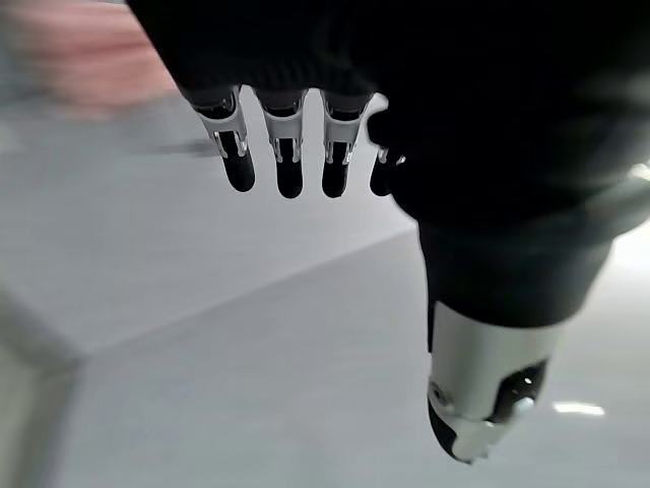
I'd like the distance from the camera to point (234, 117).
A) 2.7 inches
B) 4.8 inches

B)

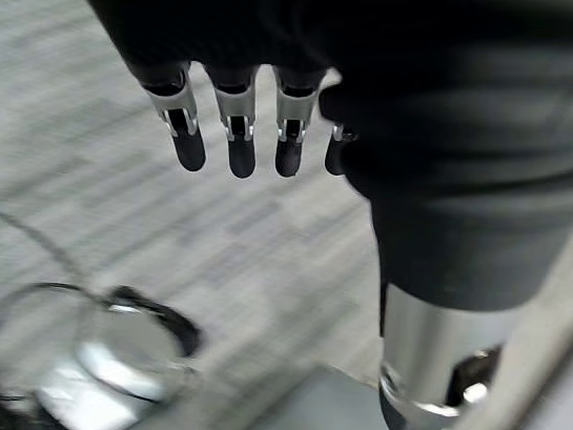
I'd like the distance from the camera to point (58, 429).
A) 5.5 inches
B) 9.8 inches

B)

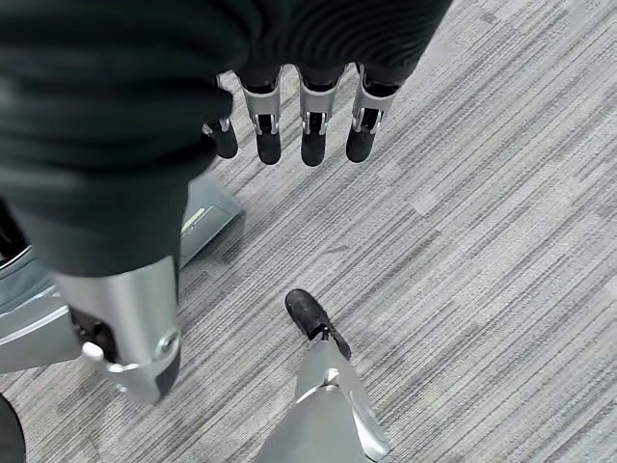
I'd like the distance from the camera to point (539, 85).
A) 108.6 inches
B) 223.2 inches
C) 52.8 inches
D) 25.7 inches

D)

